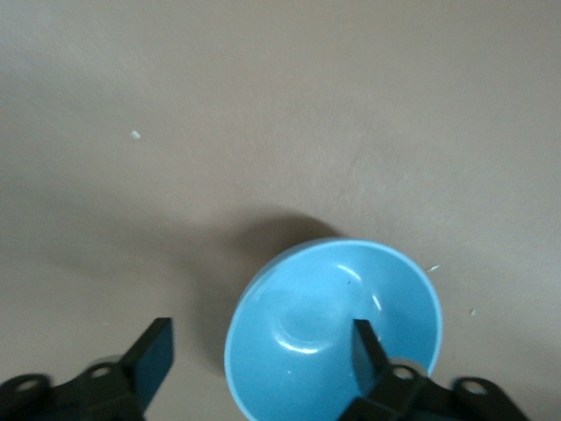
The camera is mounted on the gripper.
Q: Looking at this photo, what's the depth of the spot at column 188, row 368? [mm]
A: About 236 mm.
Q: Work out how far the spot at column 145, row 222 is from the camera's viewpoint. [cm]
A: About 21.1 cm.
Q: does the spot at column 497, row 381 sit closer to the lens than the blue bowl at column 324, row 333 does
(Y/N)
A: N.
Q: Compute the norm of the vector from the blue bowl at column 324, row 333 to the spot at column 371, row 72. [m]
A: About 0.178 m.
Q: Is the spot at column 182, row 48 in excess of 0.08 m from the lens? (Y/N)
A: Y.
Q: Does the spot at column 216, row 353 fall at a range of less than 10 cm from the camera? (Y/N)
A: N.
